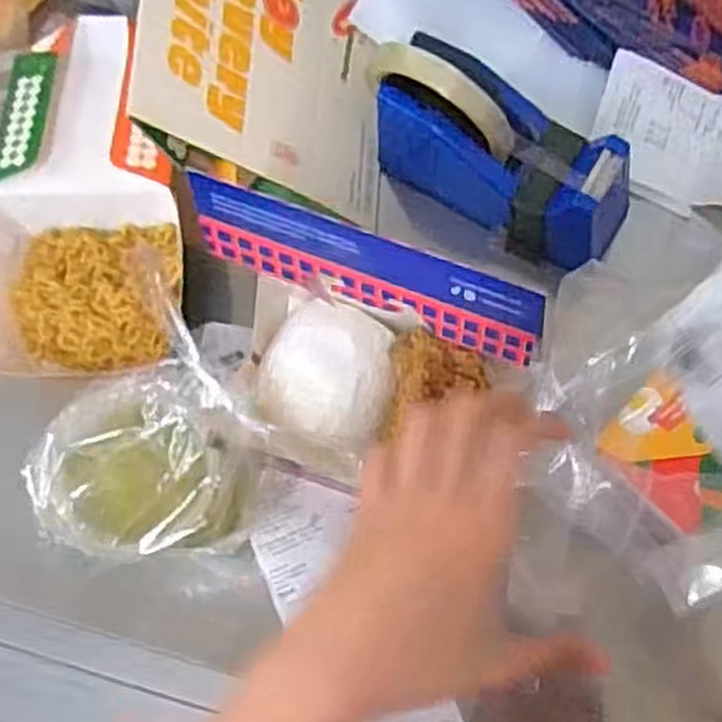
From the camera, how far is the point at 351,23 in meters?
0.59

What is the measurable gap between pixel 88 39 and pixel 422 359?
316 millimetres

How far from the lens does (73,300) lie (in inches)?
22.16

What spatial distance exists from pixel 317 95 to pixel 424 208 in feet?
0.31

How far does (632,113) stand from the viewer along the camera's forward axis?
551 millimetres

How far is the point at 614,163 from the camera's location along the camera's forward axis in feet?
1.55

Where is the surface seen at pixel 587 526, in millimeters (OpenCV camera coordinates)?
(134, 97, 452)

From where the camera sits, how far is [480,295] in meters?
0.39

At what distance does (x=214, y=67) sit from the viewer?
1.707 ft

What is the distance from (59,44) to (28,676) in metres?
1.23

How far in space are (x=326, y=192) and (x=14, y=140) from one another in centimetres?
18.9

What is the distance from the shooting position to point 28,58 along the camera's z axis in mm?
624

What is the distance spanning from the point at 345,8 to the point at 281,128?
4.21 inches

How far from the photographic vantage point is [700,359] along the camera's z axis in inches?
10.99

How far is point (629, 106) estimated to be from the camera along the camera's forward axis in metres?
0.55

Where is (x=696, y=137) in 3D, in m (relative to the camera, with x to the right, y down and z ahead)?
(0.227, -0.147, 0.536)

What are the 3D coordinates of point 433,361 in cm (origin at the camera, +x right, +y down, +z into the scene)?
(4.9, 0.2, 49.3)
